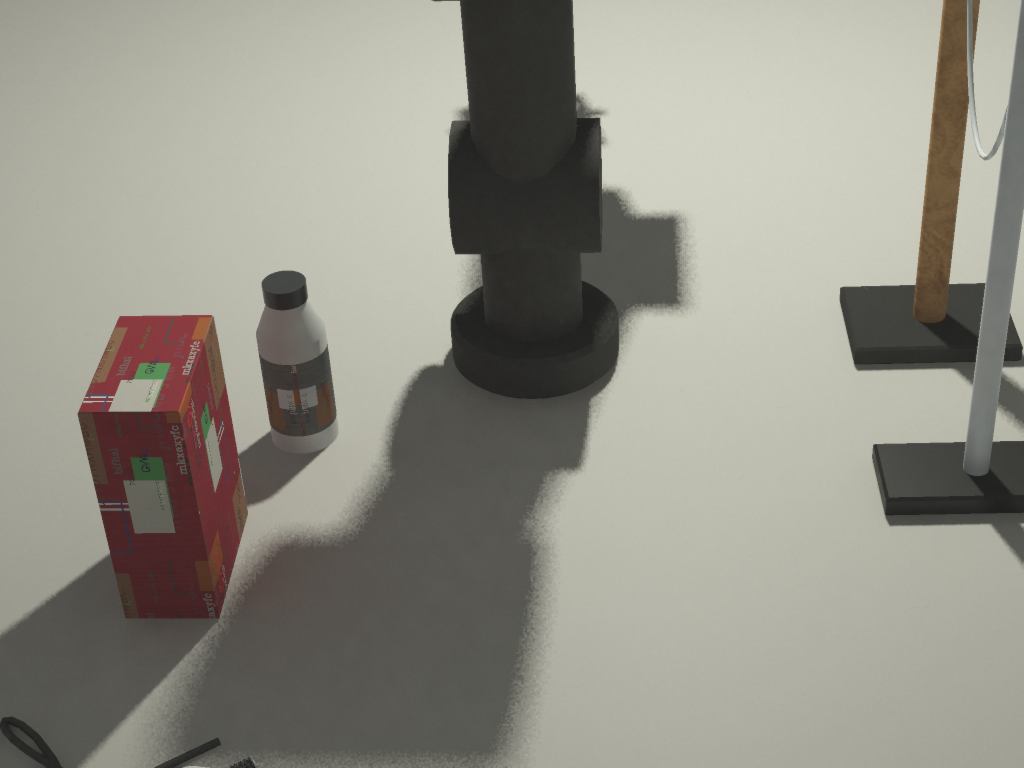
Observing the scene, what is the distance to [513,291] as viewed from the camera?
4.122 ft

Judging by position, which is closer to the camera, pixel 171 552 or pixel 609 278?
pixel 171 552

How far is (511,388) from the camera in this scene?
1.273m

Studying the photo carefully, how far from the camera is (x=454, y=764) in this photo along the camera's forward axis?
994 millimetres

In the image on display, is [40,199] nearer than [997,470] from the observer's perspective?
No

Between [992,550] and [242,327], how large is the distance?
0.595 m

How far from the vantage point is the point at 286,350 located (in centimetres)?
118.9

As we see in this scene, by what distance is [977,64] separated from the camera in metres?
1.696

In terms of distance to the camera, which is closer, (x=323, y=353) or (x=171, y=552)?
(x=171, y=552)

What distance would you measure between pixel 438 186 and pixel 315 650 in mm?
583

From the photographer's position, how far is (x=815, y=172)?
1537 mm

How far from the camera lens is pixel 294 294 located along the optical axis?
3.861ft

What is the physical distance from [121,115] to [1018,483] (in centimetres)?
94.9

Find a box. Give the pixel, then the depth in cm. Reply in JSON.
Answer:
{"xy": [165, 465], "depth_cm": 103.4}

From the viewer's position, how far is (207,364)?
107.8 cm

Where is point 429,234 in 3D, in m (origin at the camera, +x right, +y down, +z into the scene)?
(-0.069, -0.125, 1.481)

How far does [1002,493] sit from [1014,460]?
0.123 ft

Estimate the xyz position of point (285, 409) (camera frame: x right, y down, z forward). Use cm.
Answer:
(-15.6, 1.8, 121.9)
